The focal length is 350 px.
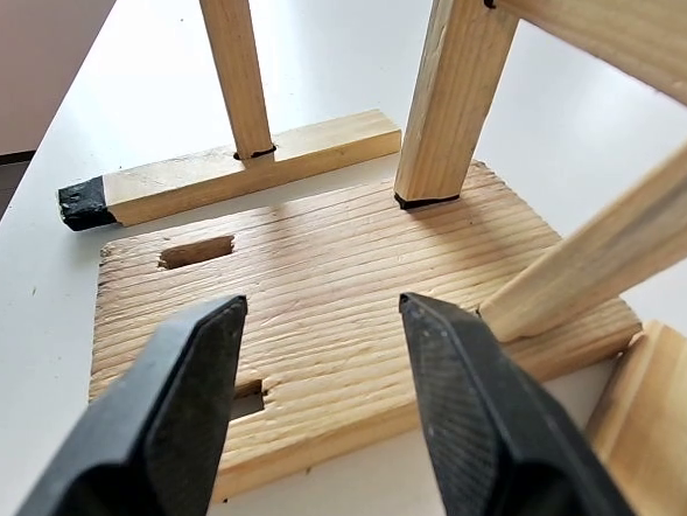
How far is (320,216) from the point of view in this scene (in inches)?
7.94

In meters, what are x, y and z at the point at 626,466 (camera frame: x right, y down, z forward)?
(0.101, 0.074, 0.123)

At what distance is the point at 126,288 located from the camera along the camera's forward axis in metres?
0.168

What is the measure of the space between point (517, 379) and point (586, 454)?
1.4cm

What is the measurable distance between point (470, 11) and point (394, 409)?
0.535 ft

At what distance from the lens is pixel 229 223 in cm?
19.8

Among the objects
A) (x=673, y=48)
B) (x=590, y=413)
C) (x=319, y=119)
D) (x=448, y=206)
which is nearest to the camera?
(x=673, y=48)

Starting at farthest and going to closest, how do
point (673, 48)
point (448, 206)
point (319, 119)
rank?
1. point (319, 119)
2. point (448, 206)
3. point (673, 48)

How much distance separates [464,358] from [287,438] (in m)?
0.084

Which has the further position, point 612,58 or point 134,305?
point 134,305

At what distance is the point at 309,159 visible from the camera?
0.257 m

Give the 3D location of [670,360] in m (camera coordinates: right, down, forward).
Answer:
(0.136, 0.043, 0.147)

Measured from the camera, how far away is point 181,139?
0.304 meters

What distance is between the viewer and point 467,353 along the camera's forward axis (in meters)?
0.065

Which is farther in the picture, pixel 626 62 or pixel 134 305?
pixel 134 305

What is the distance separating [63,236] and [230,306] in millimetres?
213

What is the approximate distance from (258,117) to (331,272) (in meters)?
0.128

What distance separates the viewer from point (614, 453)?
12.6cm

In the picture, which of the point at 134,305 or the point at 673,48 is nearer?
the point at 673,48

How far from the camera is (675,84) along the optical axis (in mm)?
89

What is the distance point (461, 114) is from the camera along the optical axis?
0.182 meters

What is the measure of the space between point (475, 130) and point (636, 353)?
12.6 cm

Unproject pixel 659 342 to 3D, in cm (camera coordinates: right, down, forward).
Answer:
(13.6, 3.6, 15.2)
